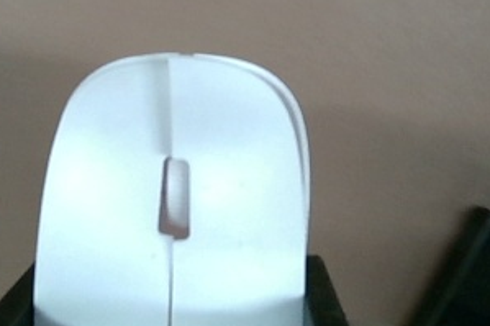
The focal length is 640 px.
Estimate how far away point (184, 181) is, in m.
0.129
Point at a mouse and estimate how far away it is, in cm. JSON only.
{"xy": [169, 282], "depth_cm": 12.8}
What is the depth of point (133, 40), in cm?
26.6
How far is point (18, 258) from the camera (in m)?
0.270
